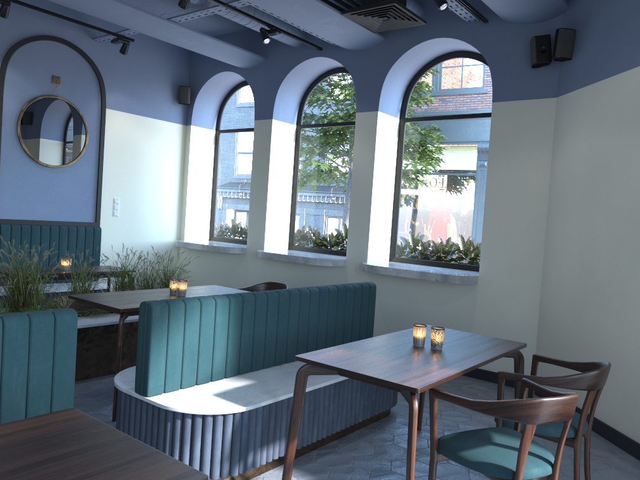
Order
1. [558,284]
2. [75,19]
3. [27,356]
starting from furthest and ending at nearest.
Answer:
1. [75,19]
2. [558,284]
3. [27,356]

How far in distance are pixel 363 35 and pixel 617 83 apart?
8.77 feet

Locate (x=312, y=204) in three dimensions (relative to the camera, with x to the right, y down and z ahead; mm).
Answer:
(-100, -463, 7391)

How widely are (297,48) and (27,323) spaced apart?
5357 mm

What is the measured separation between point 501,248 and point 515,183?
62 centimetres

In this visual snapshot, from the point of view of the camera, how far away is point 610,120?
4.26 meters

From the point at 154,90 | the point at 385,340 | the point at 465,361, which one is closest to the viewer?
the point at 465,361

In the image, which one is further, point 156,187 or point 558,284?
point 156,187

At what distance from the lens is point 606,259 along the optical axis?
4196 millimetres

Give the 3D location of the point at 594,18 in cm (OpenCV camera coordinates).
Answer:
(223, -179, 454)

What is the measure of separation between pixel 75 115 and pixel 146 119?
1.03 metres

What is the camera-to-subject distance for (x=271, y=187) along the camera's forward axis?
7266mm

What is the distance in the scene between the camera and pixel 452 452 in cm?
251

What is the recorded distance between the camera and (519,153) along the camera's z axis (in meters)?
5.24

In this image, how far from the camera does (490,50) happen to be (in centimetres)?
542

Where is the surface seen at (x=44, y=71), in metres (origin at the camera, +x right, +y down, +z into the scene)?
(-3.23, -1.98, 6.56)

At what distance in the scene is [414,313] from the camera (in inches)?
232

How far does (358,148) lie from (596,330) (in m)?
3.18

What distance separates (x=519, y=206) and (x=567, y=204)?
525 mm

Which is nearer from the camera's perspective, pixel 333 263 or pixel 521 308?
pixel 521 308

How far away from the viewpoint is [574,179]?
15.4 ft

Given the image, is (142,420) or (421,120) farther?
(421,120)

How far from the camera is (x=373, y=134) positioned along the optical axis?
245 inches
